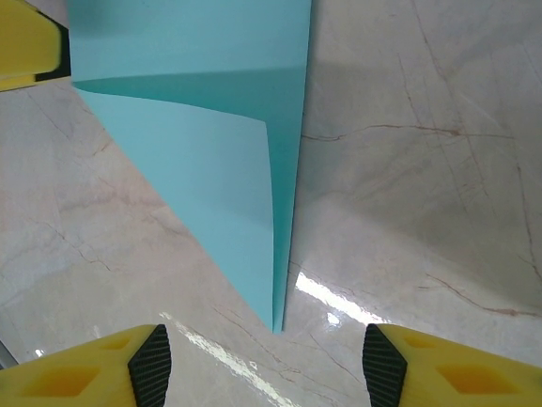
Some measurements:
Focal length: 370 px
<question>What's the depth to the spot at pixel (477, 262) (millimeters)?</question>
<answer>It's roughly 110 millimeters from the lens.</answer>
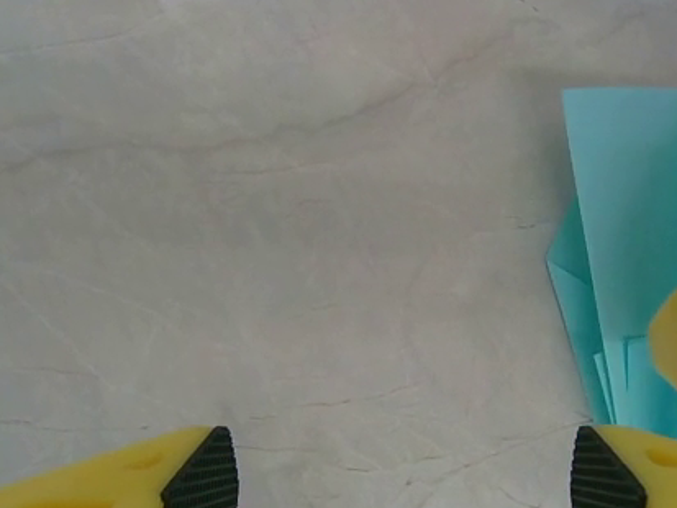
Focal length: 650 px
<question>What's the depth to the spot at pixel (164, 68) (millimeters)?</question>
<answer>It's roughly 254 millimeters from the lens.</answer>
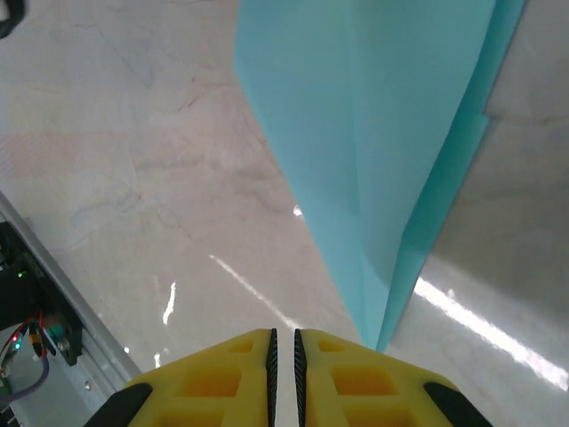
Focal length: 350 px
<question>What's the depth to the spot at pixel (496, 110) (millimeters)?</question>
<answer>It's roughly 92 millimeters from the lens.</answer>
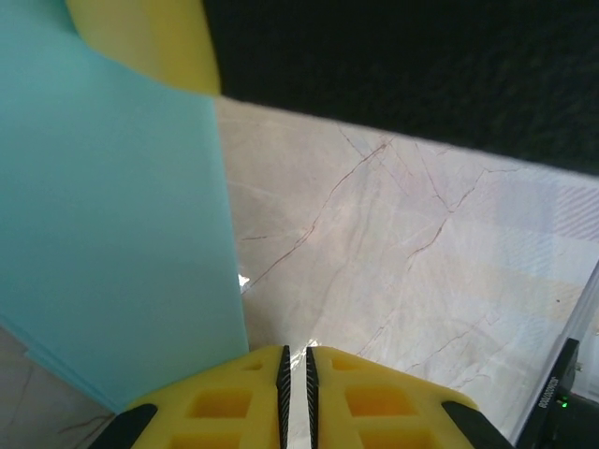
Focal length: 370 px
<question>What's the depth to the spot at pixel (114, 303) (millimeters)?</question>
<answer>It's roughly 65 millimeters from the lens.</answer>
